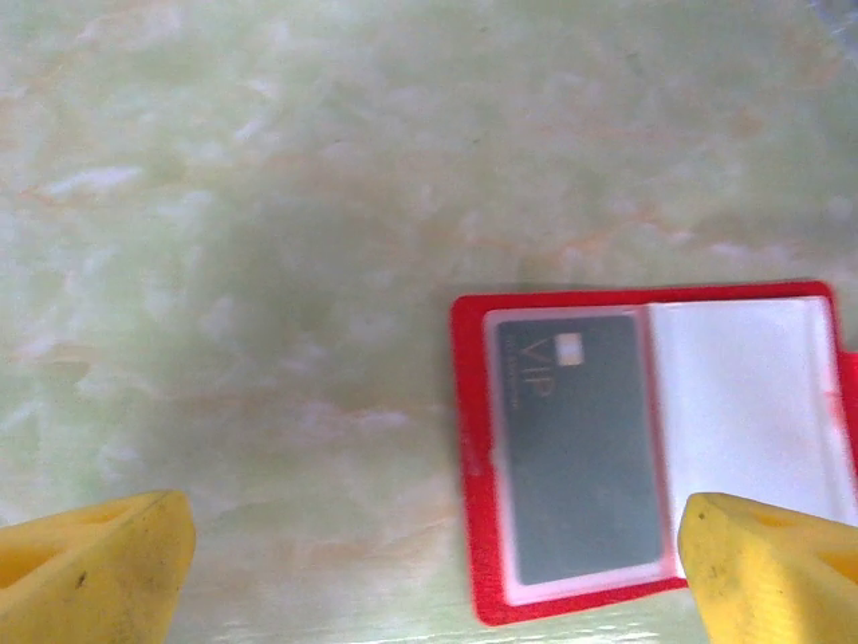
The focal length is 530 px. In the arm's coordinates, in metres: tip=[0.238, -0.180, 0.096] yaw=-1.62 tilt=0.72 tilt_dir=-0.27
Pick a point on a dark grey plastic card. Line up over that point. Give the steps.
Dark grey plastic card: at (573, 432)
Where the gripper would land: (388, 455)
Offset right in the image ~ 0.062 m
Offset up in the image ~ 0.009 m
Image right, in the arm's axes = (cos(yaw), sin(yaw)) = (cos(-1.62), sin(-1.62)) = (-0.049, -0.999)
Image up, in the arm's axes = (-sin(yaw), cos(yaw)) = (0.999, -0.049)
Move = offset right * image right + offset up * image up = 0.062 * (-0.049, -0.999) + 0.009 * (0.999, -0.049) = (0.006, -0.062) m
Target = tip + move = (0.238, -0.180) + (0.006, -0.062) = (0.244, -0.242) m
Length of the move = sqrt(0.006**2 + (-0.062)**2) = 0.062 m
Already lined up (within 0.02 m)? 0.062 >= 0.02, so no
